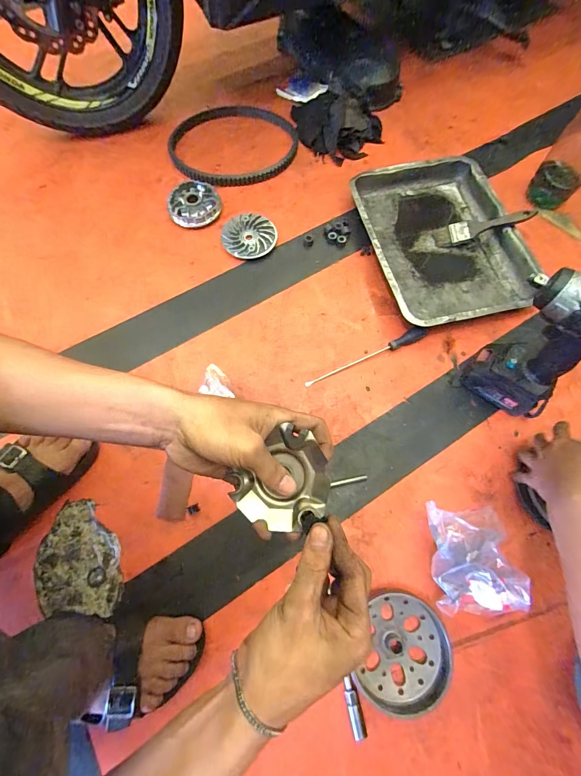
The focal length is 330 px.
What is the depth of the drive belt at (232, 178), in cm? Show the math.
Opposite edges: (167, 144), (299, 144)
Actual span ≈ 30.5 cm
Span in the image = 299 − 167 = 132 px
Depth = focal length × actual span / span in the image = 330 × 30.5 / 132 = 76.2 cm
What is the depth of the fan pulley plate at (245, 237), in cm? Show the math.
Opposite edges: (220, 237), (277, 237)
Actual span ≈ 11.8 cm
Span in the image = 277 − 220 = 57 px
Depth = focal length × actual span / span in the image = 330 × 11.8 / 57 = 68.3 cm
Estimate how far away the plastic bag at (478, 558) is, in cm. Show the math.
Opposite edges: (482, 508), (482, 615)
Actual span ≈ 14.8 cm
Span in the image = 615 − 508 = 107 px
Depth = focal length × actual span / span in the image = 330 × 14.8 / 107 = 45.6 cm
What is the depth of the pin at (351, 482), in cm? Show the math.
Opposite edges: (330, 485), (368, 477)
Actual span ≈ 6.2 cm
Span in the image = √((368 − 330)² + (485 − 477)²) = 39 px
Depth = focal length × actual span / span in the image = 330 × 6.2 / 39 = 52.5 cm
